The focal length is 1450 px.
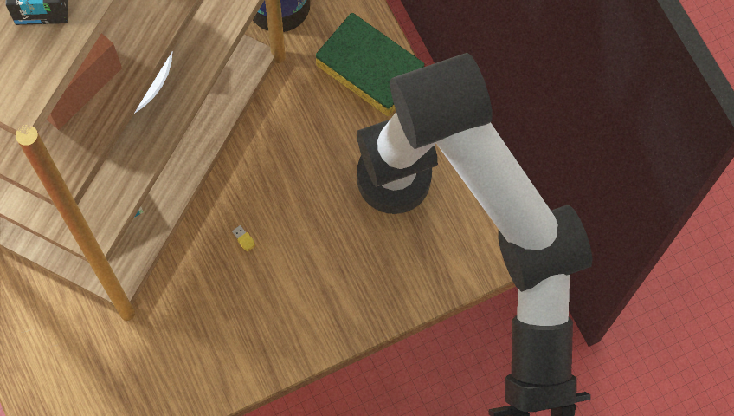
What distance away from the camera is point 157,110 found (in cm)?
148.7

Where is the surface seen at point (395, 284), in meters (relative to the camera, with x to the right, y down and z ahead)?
(0.033, 0.086, 1.632)

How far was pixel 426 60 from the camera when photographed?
247.5 cm

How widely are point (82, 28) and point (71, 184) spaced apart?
7.52 inches

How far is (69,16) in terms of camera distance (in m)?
1.133

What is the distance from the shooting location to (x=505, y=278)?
163.6 centimetres

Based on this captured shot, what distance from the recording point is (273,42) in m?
1.663

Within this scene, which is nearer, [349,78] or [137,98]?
[137,98]

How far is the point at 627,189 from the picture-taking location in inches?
71.65

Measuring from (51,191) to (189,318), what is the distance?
17.39 inches

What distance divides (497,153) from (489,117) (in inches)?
1.87

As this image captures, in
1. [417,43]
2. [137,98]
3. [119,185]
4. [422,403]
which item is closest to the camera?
[137,98]

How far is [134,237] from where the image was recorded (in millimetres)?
1626

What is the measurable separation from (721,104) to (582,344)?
0.927 metres

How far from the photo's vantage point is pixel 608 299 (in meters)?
2.106

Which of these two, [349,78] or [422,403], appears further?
[422,403]

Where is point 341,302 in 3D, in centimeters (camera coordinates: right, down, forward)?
(-2.9, 10.6, 162.4)
